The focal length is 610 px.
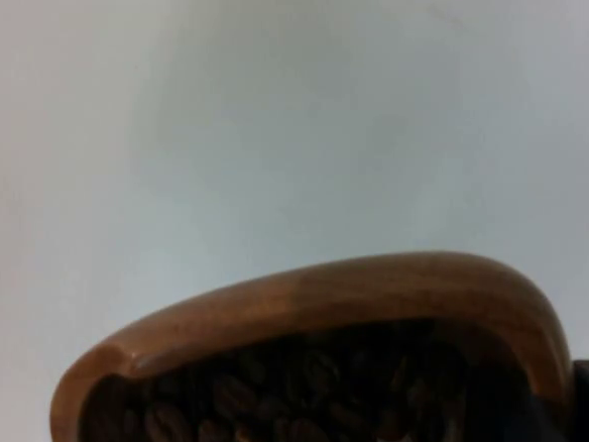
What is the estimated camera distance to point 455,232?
30.9 centimetres

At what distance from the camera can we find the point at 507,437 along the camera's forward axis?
3.47 inches

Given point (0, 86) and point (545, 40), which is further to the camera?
point (545, 40)

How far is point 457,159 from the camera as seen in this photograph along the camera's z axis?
306 mm

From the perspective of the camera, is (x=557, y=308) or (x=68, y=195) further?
(x=557, y=308)

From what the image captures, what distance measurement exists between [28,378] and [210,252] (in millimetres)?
102

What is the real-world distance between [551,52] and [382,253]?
13.0cm

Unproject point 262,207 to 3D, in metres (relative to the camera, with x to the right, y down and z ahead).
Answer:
(-0.015, -0.007, 0.296)

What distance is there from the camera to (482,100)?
0.306 metres

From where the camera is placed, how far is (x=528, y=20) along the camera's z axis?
306 mm

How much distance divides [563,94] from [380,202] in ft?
0.350

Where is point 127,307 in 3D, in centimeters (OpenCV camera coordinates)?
(-7.9, 4.1, 29.2)

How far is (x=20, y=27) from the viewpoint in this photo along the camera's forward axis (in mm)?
278

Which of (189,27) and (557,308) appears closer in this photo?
(189,27)

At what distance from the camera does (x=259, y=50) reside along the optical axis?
11.46 inches

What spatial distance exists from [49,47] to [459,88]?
0.191 m

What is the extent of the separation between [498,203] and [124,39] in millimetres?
196

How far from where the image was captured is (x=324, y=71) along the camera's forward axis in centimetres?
29.5

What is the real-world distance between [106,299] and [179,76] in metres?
0.109

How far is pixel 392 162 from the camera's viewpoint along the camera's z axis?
0.993ft

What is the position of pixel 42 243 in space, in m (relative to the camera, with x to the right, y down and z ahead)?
(-0.115, 0.011, 0.285)
